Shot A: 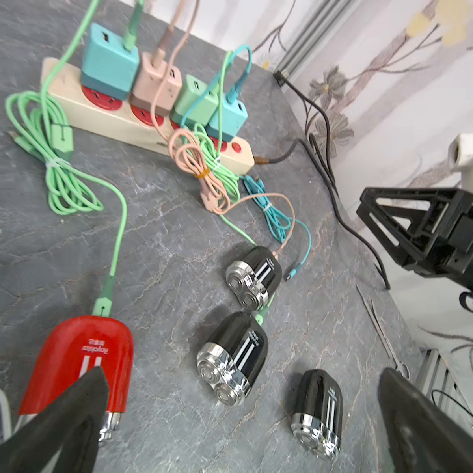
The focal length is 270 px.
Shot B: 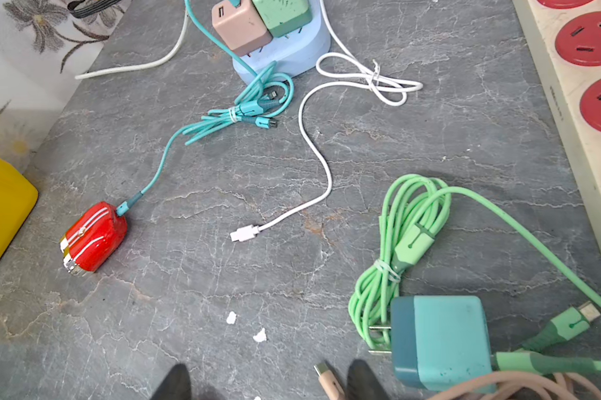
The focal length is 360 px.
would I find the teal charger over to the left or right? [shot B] right
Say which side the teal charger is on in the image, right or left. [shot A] left
